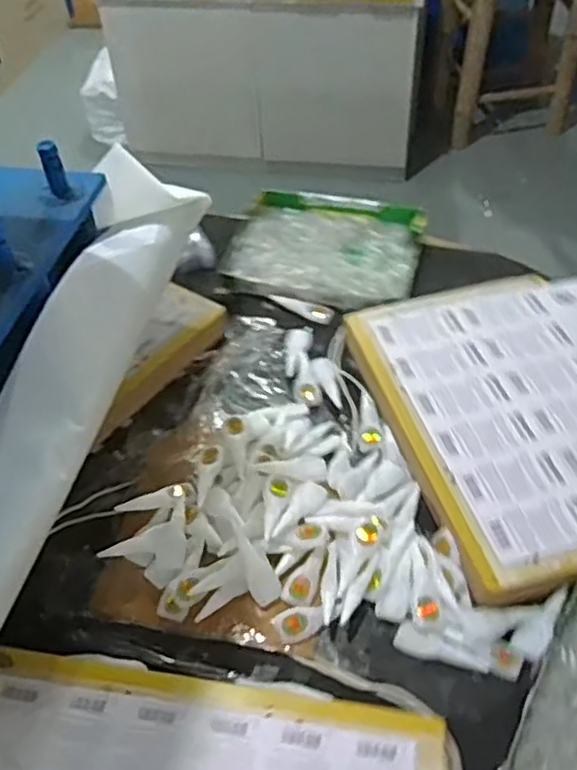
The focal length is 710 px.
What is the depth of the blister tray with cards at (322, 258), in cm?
102.8
